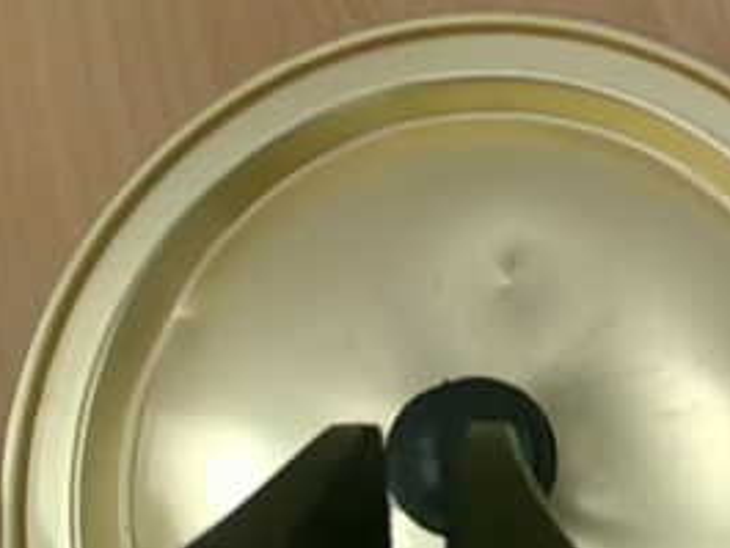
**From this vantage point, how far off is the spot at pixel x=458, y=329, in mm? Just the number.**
197

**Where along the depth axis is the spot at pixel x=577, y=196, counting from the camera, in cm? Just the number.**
19.7

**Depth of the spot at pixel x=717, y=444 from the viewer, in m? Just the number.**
0.183

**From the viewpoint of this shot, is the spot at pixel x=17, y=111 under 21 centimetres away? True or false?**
false

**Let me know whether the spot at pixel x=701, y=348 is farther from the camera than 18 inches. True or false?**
false

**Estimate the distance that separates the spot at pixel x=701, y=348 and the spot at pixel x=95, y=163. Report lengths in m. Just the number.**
0.170

